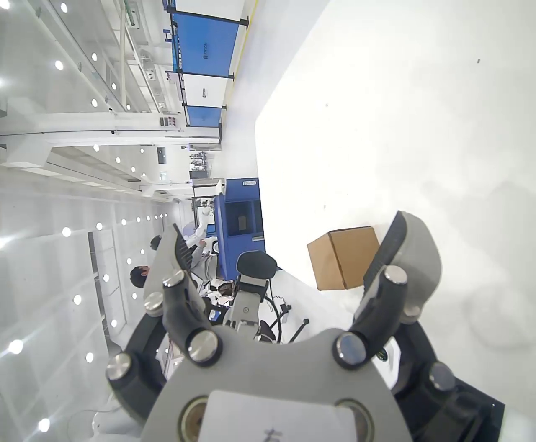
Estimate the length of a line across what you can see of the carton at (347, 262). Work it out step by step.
Real size ≈ 8.5 cm
Edge pixels: (339, 229), (353, 288)
Size in pixels = √((353 − 339)² + (288 − 229)²) = 61 px
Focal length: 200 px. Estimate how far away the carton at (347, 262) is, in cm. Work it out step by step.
Depth = focal length × real size ÷ size in pixels = 200 × 8.5 ÷ 61 = 27.9 cm
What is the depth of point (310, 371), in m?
0.05
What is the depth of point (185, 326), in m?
0.06
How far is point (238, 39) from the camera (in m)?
3.41
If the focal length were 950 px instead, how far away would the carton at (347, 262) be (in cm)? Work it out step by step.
Depth = focal length × real size ÷ size in pixels = 950 × 8.5 ÷ 61 = 132.4 cm
